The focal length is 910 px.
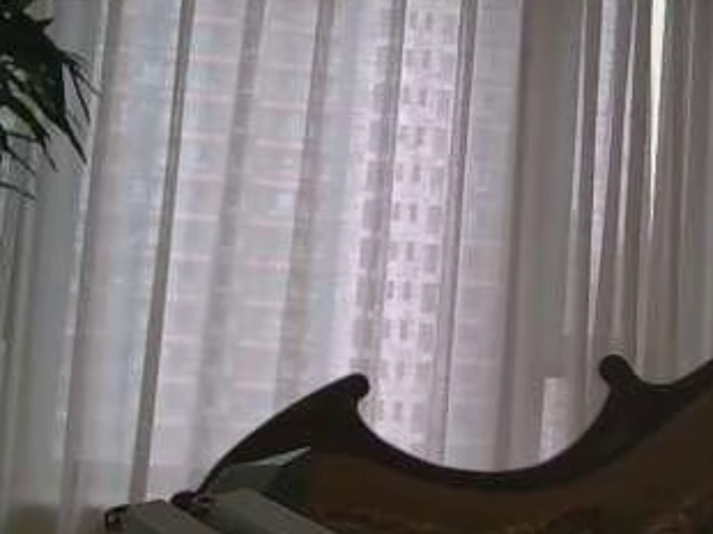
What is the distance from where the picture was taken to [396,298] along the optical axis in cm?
251.8

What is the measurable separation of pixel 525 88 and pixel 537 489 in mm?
1211

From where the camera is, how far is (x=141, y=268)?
2.521 m

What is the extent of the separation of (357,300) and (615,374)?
0.823 meters

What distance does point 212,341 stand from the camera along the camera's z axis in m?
2.506

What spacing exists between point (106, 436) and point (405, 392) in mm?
791

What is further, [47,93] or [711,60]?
[711,60]

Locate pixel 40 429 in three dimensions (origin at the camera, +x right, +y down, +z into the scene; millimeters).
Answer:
(-820, 425, 2513)

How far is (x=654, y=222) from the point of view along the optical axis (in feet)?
8.368

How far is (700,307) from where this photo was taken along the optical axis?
2541mm

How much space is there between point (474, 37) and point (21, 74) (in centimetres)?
119.4

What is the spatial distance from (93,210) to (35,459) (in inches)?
26.34

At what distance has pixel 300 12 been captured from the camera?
8.424 ft

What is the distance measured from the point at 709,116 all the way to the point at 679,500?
51.91 inches

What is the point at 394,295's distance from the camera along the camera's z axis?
99.12 inches

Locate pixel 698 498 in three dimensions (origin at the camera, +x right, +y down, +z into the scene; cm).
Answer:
(66.2, 45.0, 169.5)

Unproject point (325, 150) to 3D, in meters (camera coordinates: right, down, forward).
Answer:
(-0.080, -0.322, 2.543)

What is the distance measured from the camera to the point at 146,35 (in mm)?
2565

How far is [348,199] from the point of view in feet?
8.316
